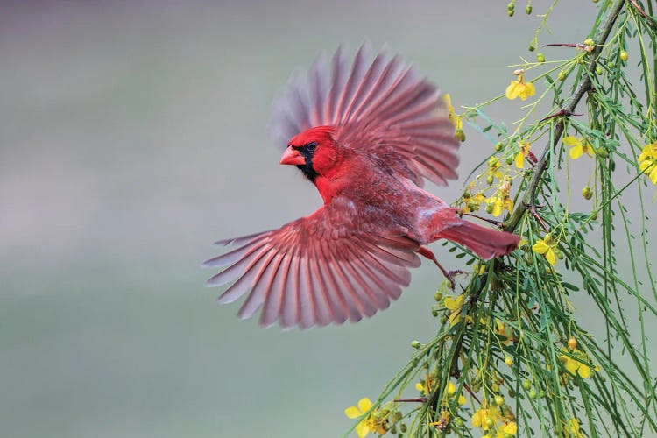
(1) What depth would a depth sensor at the camera report for the northern cardinal near (357,192)? [centimeters] Just the number.
Solution: 77.9
